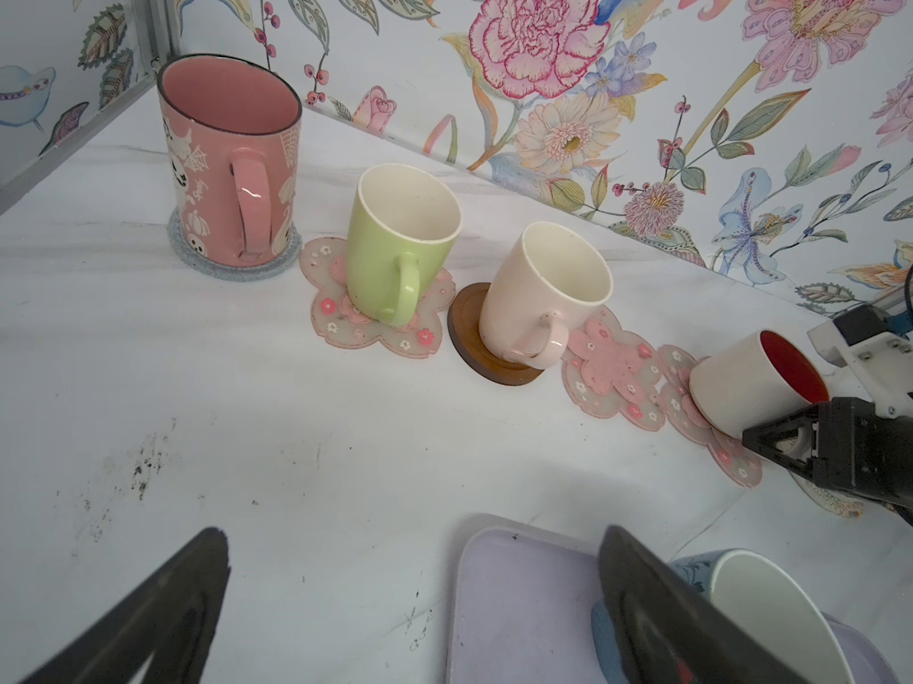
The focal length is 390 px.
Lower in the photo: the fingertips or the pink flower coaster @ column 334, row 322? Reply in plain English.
In the photo, the fingertips appear lower than the pink flower coaster @ column 334, row 322.
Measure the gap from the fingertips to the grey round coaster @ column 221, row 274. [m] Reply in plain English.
Straight-line range from the fingertips to the grey round coaster @ column 221, row 274: 0.290 meters.
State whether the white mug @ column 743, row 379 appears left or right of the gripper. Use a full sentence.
To grasp the white mug @ column 743, row 379, the jaws have to slide right.
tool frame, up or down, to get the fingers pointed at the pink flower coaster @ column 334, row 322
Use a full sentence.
In the tool frame, the vertical direction toward the pink flower coaster @ column 334, row 322 is down.
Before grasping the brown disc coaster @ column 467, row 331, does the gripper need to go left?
No.
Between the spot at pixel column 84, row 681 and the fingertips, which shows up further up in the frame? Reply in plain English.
The fingertips are further up in the frame.
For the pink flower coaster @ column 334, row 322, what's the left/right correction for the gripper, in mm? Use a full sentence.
The lateral offset of the pink flower coaster @ column 334, row 322 from the gripper fingertips is 64 millimeters left.
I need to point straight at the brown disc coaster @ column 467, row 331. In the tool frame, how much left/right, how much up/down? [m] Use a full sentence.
To line the gripper up with the brown disc coaster @ column 467, row 331 in its own frame, it should move 0.055 meters right and 0.076 meters down.
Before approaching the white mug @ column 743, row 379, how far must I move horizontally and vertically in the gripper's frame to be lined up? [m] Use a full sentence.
In the end effector's frame, pointing the fingers straight at the white mug @ column 743, row 379 calls for a shift of 0.327 meters right and 0.119 meters down.
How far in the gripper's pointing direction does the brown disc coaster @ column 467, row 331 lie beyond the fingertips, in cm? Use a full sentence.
In the pointing direction, the distance still to close between the jaws and the brown disc coaster @ column 467, row 331 is 26.7 centimeters.
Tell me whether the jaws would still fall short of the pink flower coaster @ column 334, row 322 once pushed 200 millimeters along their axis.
Yes.
